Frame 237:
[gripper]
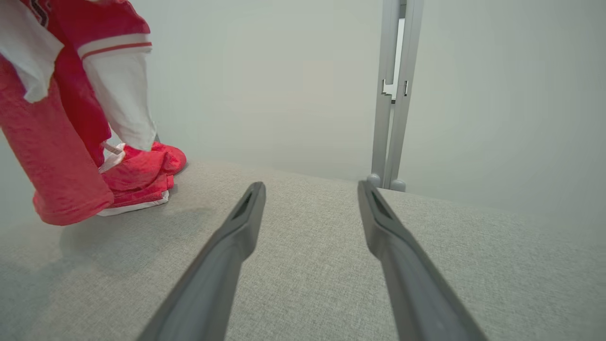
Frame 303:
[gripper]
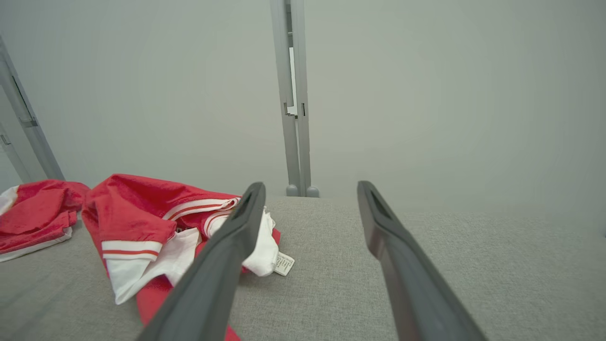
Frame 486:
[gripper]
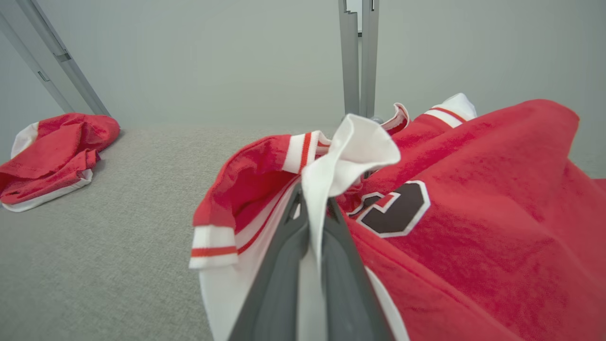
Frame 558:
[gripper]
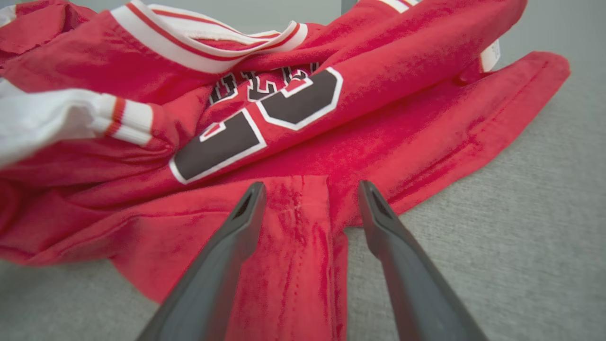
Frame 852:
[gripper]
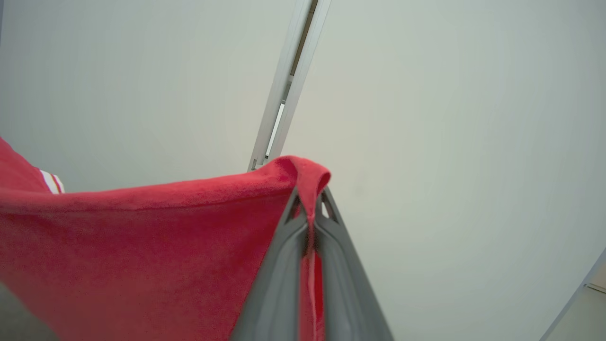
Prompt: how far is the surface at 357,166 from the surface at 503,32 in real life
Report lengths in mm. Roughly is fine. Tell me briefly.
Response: Around 477 millimeters.

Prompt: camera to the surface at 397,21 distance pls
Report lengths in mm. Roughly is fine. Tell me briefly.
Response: Maybe 574 millimeters.

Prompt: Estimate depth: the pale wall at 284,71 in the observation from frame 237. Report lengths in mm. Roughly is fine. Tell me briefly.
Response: Estimated at 681 millimeters.

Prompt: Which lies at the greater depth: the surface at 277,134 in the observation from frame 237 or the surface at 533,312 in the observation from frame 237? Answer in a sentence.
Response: The surface at 277,134 in the observation from frame 237 is the farther one.

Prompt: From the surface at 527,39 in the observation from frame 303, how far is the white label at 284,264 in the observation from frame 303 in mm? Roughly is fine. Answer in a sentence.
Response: It's about 705 millimeters.

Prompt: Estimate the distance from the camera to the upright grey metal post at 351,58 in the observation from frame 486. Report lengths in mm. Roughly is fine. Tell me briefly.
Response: Estimated at 530 millimeters.

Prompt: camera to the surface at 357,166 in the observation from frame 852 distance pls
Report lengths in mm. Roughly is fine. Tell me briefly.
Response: Close to 645 millimeters.

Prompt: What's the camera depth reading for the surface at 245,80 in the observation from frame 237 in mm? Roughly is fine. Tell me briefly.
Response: Around 749 millimeters.

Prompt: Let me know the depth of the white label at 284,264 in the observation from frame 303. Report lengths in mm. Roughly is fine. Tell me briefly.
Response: 284 millimeters, roughly.

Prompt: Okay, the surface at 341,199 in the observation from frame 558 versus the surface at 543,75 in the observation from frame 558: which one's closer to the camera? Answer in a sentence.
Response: The surface at 341,199 in the observation from frame 558 is closest.

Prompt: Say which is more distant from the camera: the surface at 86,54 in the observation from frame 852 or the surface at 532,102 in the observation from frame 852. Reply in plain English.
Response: The surface at 86,54 in the observation from frame 852, I'd say.

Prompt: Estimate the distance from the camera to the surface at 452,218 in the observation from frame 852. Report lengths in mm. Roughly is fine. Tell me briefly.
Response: Looks like 633 millimeters.

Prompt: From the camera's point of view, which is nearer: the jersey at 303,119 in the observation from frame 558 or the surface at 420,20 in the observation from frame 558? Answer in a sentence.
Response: It looks like the jersey at 303,119 in the observation from frame 558 is nearer.

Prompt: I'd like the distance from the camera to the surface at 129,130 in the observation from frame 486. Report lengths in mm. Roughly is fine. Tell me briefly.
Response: Maybe 460 millimeters.

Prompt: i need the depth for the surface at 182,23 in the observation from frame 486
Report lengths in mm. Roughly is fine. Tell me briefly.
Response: Close to 604 millimeters.

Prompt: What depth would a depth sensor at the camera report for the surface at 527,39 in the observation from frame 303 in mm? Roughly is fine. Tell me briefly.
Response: Looks like 504 millimeters.

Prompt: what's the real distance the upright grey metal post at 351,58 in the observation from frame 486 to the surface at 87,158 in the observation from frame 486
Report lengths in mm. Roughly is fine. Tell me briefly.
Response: Around 521 millimeters.

